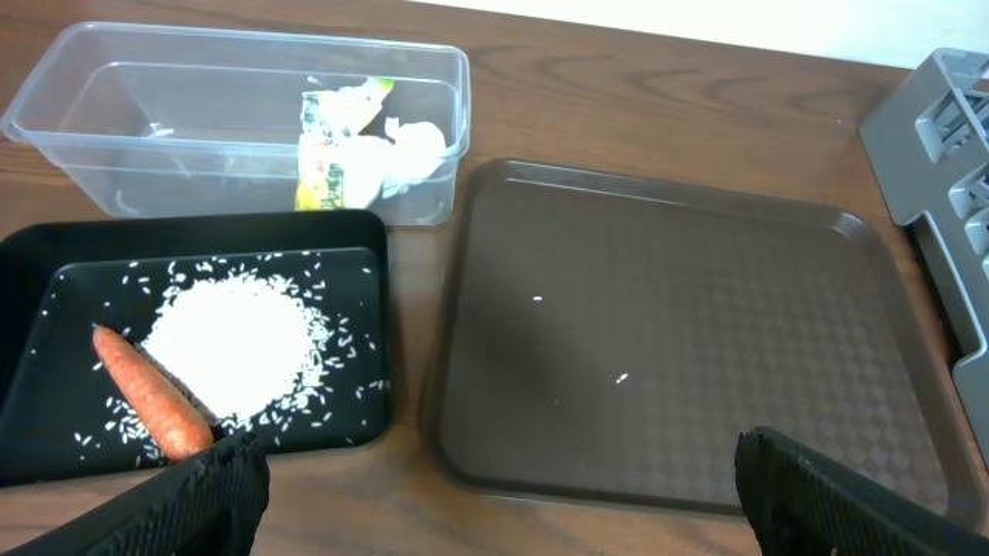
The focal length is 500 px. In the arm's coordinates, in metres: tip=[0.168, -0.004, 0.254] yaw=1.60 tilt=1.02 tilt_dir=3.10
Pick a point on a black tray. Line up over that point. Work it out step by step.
Black tray: at (67, 261)
Spot straight below the gripper: (445, 551)
Gap right in the picture ≈ -0.306 m
Gap up in the picture ≈ 0.192 m
Picture right, in the arm's axes = (cos(yaw), sin(yaw)) = (cos(1.60), sin(1.60)) = (-0.029, 1.000)
Picture up, in the arm's axes = (-sin(yaw), cos(yaw)) = (-1.000, -0.029)
Move = gap right × picture right + gap up × picture up = -0.306 × (-0.029, 1.000) + 0.192 × (-1.000, -0.029) = (-0.183, -0.312) m
Target = tip + move = (0.168, -0.004) + (-0.183, -0.312) = (-0.015, -0.316) m
Length of the move = √((-0.183)² + (-0.312)²) = 0.362 m
Lined up already (within 0.02 m)? 0.362 ≥ 0.02, so no
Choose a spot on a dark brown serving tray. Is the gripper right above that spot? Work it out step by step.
Dark brown serving tray: at (674, 314)
Spot straight below the gripper: (445, 551)
Gap right in the picture ≈ 0.181 m
Gap up in the picture ≈ 0.180 m
Picture right, in the arm's axes = (cos(yaw), sin(yaw)) = (cos(1.60), sin(1.60)) = (-0.029, 1.000)
Picture up, in the arm's axes = (-sin(yaw), cos(yaw)) = (-1.000, -0.029)
Move = gap right × picture right + gap up × picture up = 0.181 × (-0.029, 1.000) + 0.180 × (-1.000, -0.029) = (-0.185, 0.176) m
Target = tip + move = (0.168, -0.004) + (-0.185, 0.176) = (-0.017, 0.172) m
Length of the move = √((-0.185)² + 0.176²) = 0.255 m
Lined up (within 0.02 m)? 0.255 ≥ 0.02, so no
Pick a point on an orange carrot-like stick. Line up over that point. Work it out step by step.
Orange carrot-like stick: at (176, 425)
Spot straight below the gripper: (445, 551)
Gap right in the picture ≈ -0.173 m
Gap up in the picture ≈ 0.065 m
Picture right, in the arm's axes = (cos(yaw), sin(yaw)) = (cos(1.60), sin(1.60)) = (-0.029, 1.000)
Picture up, in the arm's axes = (-sin(yaw), cos(yaw)) = (-1.000, -0.029)
Move = gap right × picture right + gap up × picture up = -0.173 × (-0.029, 1.000) + 0.065 × (-1.000, -0.029) = (-0.060, -0.175) m
Target = tip + move = (0.168, -0.004) + (-0.060, -0.175) = (0.108, -0.179) m
Length of the move = √((-0.060)² + (-0.175)²) = 0.185 m
Lined up already (within 0.02 m)? 0.185 ≥ 0.02, so no
